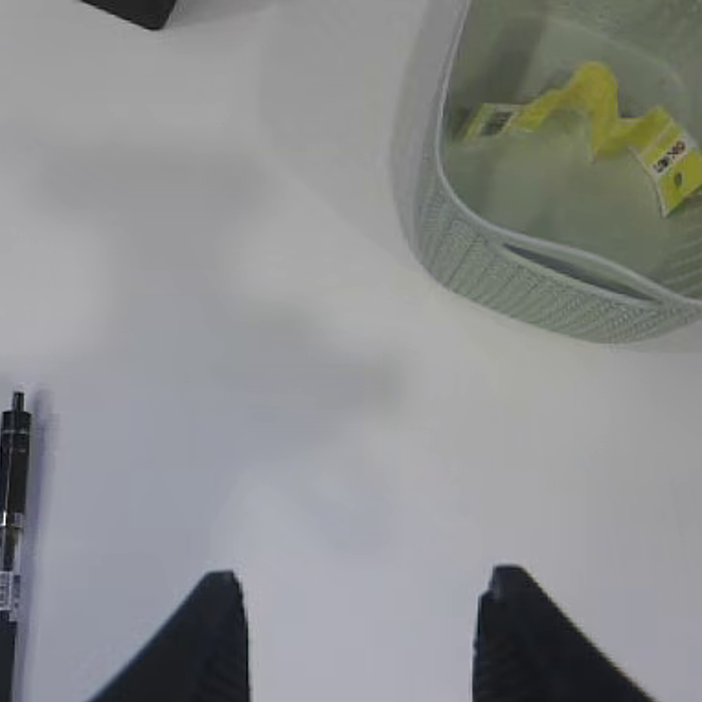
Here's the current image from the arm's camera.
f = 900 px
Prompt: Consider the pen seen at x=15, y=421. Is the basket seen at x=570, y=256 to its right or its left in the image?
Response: Right.

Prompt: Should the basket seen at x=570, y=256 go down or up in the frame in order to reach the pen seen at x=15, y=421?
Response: Down.

